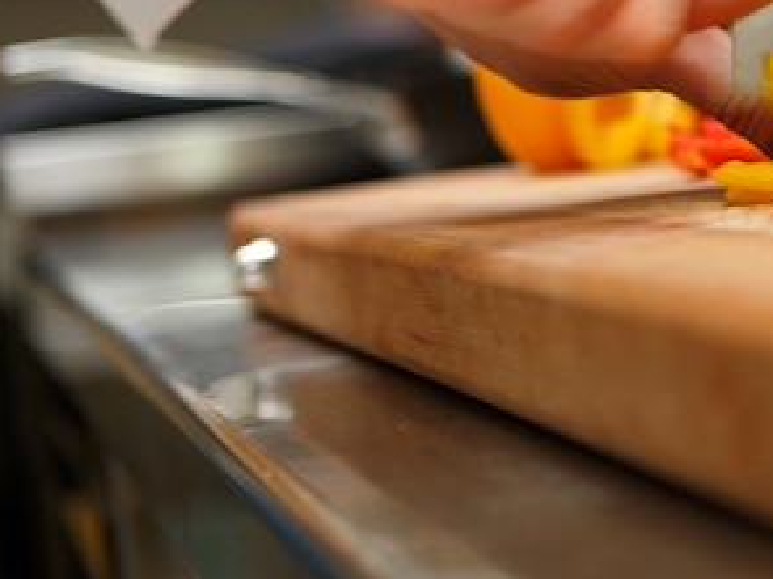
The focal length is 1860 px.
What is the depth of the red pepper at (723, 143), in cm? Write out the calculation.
Edge pixels: (668, 145), (767, 159)
True span ≈ 3.9 cm
Span in pixels = √((767 − 668)² + (159 − 145)²) = 100 px
Depth = focal length × true span / span in pixels = 1860 × 3.9 / 100 = 72.5 cm
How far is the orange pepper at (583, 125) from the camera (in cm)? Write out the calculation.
Edge pixels: (472, 85), (696, 120)
True span ≈ 11.0 cm
Span in pixels = √((696 − 472)² + (120 − 85)²) = 227 px
Depth = focal length × true span / span in pixels = 1860 × 11.0 / 227 = 90.1 cm
